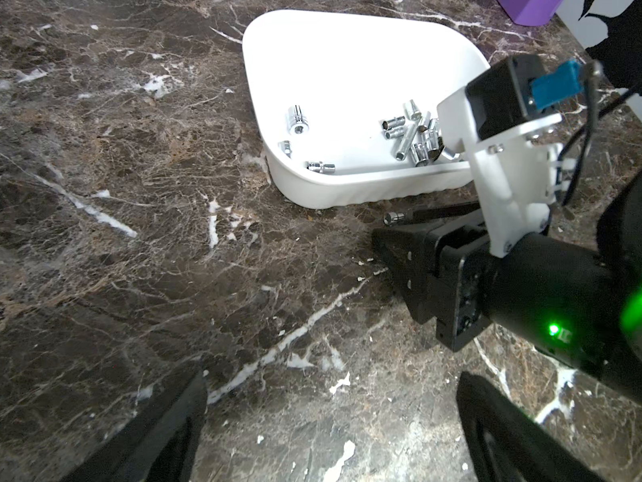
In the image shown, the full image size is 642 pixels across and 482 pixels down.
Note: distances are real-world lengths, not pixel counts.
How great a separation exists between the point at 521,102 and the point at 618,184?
38.6 cm

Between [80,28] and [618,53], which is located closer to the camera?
[80,28]

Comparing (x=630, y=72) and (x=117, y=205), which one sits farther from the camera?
(x=630, y=72)

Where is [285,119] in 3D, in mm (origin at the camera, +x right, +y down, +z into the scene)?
(-34, -112, 267)

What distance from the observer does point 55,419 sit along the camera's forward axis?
0.165m

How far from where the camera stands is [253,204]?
0.234 meters

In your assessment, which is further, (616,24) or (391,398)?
(616,24)

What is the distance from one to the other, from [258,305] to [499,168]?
0.581ft

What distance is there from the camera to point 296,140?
262 mm

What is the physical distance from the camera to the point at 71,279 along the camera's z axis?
0.627 feet

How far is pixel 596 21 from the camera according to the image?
46.8 centimetres

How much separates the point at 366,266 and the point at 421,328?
0.066m

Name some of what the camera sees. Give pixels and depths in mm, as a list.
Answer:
- storage box (332,193): 203 mm

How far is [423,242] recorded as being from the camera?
6.10 inches

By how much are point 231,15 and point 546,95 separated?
0.333 m

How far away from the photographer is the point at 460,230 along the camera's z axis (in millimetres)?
156

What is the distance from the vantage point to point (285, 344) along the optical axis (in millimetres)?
200

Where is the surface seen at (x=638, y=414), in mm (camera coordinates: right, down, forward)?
(291, 148, 233)
